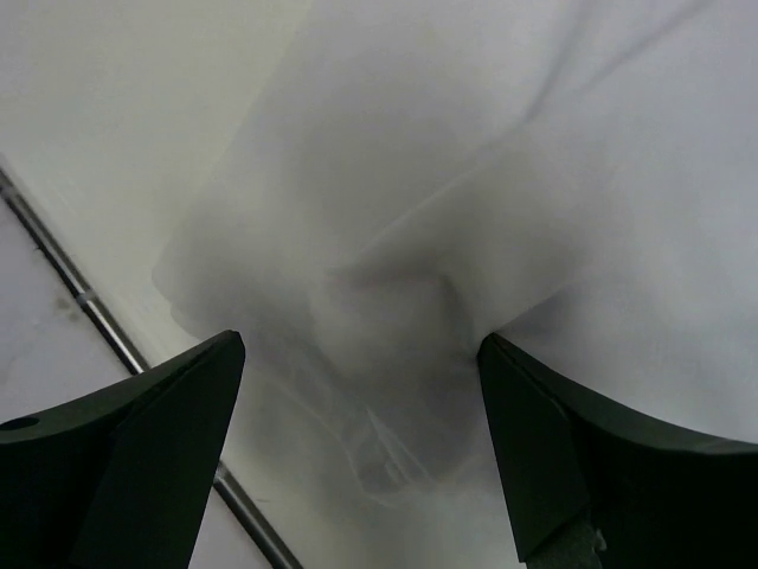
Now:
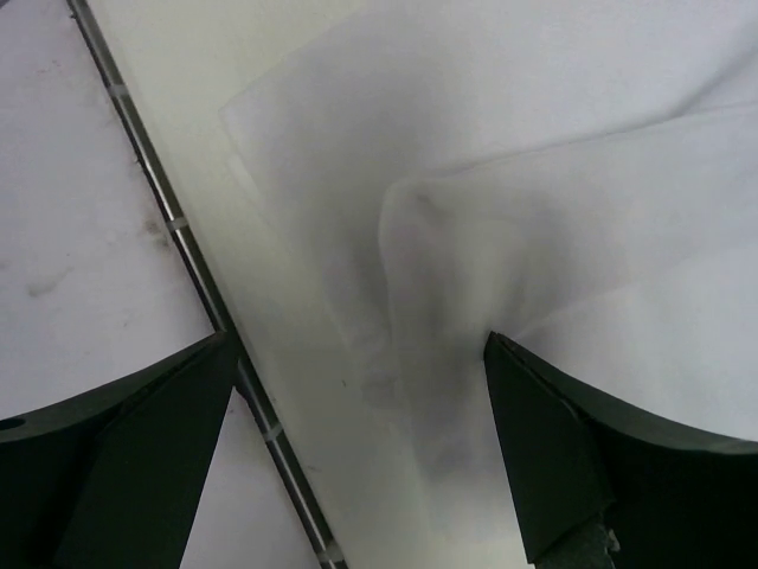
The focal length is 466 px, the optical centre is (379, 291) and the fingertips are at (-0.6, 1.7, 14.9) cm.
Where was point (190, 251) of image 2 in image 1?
[103, 317]
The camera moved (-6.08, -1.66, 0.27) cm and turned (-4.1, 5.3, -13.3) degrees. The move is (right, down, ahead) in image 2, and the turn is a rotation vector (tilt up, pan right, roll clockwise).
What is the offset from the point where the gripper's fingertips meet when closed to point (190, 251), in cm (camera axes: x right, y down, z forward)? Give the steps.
Same point in image 1: (103, 317)
Lens distortion: small
With the camera's turn undone = (103, 317) rotated by (4.1, -5.3, 13.3) degrees = (46, 211)
Shift in x = 46 - 190 = -144 px
Pixels from centre = 46 - 379 = -333 px
Depth = (focal length * move right - pixels from centre * move ahead) / shift = (466 * (-6.08) - (-333) * 0.27) / (-144) = (-2833.28 - (-89.91)) / (-144) = -2743.37 / (-144) = 19.1 cm
Right of the camera = (x - centre x) * depth / focal length = (190 - 379) * 19.1 / 466 = -7.7 cm
Down from the camera = (y - centre y) * depth / focal length = (251 - 291) * 19.1 / 466 = -1.6 cm
From the fingertips = (right, down, depth) - fingertips = (-7.7, -1.6, 19.1) - (-0.6, 1.7, 14.9) = (-7.1, -3.3, 4.2) cm
Between the fingers? no
